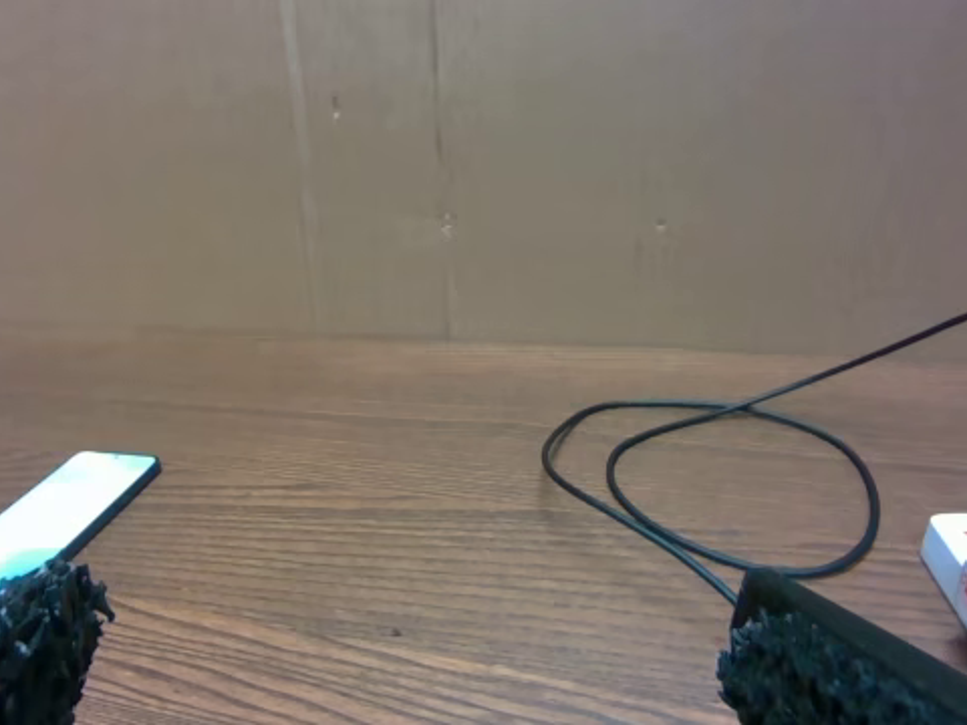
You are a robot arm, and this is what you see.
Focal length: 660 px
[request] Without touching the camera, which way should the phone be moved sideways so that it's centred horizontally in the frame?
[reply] right
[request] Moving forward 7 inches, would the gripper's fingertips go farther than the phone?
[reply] no
